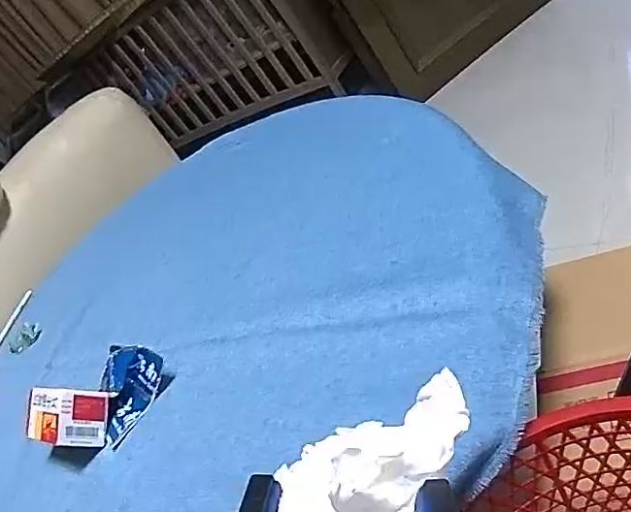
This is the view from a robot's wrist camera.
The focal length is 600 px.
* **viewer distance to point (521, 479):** 32.3 centimetres.
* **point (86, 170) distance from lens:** 108.4 centimetres.
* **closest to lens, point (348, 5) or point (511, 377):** Point (511, 377).
